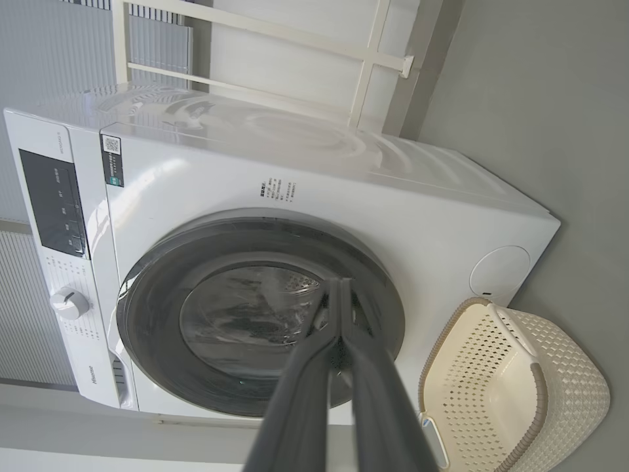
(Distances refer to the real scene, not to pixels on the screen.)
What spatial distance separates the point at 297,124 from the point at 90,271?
1.365 feet

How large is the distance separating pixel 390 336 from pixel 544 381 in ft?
0.704

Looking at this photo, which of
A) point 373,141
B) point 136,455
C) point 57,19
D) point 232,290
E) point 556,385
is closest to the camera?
point 556,385

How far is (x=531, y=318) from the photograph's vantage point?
434 mm

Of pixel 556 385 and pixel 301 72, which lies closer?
pixel 556 385

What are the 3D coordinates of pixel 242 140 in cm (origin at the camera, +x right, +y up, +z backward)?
(-10.0, 13.4, -45.6)

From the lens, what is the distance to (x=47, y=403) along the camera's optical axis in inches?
67.87

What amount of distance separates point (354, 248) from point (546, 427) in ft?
0.962

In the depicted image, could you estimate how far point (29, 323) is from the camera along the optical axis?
1.582 metres

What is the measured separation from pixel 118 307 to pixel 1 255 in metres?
1.414

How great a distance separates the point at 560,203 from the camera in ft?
1.592

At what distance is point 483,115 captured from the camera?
0.726m

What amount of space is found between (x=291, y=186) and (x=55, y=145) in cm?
28.8

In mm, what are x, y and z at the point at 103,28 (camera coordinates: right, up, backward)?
(-649, 637, -986)

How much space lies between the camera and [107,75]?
103.9 cm

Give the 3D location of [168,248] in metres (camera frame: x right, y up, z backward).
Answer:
(-0.186, -0.016, -0.420)

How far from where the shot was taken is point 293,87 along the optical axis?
1.030 metres

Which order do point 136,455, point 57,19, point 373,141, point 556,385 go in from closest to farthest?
point 556,385, point 373,141, point 57,19, point 136,455

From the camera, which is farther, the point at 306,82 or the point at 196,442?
the point at 196,442

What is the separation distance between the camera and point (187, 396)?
580 mm

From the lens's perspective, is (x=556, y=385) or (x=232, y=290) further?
(x=232, y=290)

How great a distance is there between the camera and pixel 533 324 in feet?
1.372

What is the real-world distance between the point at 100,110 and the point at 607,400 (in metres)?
0.756
